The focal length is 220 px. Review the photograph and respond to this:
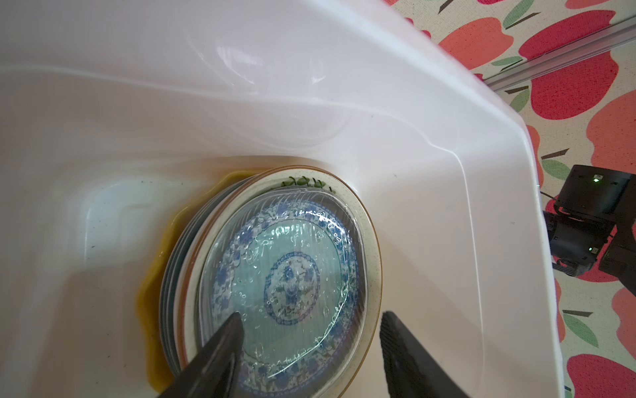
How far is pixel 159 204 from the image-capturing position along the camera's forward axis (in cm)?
17.3

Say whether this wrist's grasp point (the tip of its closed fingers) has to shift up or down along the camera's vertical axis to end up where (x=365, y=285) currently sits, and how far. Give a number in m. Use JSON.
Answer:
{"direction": "down", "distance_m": 0.030}

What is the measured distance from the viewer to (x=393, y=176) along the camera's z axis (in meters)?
0.263

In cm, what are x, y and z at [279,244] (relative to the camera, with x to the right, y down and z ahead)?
(-2.8, 3.7, 17.6)

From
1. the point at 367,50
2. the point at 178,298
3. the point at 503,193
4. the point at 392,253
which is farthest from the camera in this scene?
the point at 392,253

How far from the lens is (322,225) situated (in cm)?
19.6

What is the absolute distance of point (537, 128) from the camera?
0.543 metres

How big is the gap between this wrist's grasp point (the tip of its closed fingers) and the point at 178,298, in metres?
0.085

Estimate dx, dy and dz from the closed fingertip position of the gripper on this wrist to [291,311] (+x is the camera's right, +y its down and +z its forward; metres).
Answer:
(-0.018, 0.037, 0.083)

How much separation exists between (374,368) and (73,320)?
252 millimetres

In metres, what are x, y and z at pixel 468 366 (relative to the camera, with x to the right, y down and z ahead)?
(0.146, 0.152, 0.210)

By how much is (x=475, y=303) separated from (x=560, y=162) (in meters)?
0.542

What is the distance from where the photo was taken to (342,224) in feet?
0.672

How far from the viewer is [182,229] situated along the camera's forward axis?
155 mm

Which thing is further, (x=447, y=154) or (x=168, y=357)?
(x=447, y=154)

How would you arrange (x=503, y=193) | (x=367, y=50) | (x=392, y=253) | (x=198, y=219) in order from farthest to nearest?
(x=392, y=253) > (x=503, y=193) > (x=198, y=219) > (x=367, y=50)

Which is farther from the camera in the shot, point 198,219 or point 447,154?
point 447,154

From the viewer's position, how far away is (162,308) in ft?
0.453

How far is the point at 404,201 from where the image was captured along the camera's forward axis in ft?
0.864

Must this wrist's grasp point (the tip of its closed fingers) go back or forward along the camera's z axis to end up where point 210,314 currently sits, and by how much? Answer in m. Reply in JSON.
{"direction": "forward", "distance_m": 0.041}

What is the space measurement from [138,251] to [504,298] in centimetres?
30.5

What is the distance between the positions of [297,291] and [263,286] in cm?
3.1

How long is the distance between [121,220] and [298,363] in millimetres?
165

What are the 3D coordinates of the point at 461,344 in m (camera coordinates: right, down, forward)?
(0.146, 0.139, 0.220)

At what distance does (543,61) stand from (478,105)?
0.634 meters

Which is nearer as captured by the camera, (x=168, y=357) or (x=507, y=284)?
(x=168, y=357)

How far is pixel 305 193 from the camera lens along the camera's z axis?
18.4 centimetres
